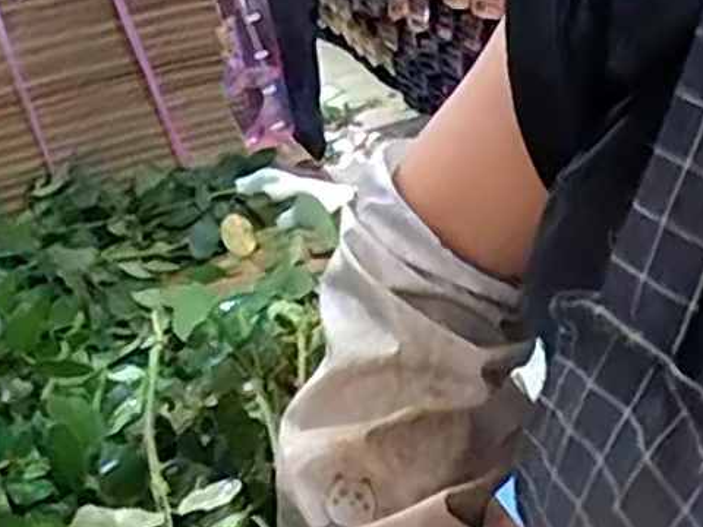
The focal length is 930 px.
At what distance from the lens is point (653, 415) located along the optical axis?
0.774 feet

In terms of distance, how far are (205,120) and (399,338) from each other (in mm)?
634

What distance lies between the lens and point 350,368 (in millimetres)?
383

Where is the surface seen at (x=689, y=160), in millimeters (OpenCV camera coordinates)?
(84, -26, 230)

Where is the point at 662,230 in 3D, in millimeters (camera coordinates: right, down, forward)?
(79, -8, 236)

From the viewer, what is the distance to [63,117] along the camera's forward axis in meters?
0.90

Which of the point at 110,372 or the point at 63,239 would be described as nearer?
the point at 110,372

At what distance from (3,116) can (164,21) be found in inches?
7.11

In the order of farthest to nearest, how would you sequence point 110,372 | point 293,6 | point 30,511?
point 293,6
point 110,372
point 30,511

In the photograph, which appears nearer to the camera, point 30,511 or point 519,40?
point 519,40

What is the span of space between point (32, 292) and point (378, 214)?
1.735 feet

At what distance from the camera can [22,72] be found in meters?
0.86

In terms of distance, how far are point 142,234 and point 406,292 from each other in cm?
58.0

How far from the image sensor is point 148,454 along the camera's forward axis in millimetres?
515

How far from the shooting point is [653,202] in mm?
238

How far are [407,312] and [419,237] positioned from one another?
0.108ft

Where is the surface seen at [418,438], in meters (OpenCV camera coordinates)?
(0.026, 0.070, 0.374)

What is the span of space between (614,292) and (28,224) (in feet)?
2.48

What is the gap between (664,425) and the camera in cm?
23.3

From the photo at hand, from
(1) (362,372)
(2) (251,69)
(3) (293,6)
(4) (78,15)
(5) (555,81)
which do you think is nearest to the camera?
(5) (555,81)

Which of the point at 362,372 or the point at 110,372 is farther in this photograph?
the point at 110,372

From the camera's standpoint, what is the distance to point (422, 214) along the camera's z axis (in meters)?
0.39

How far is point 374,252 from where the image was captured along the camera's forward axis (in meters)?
0.40
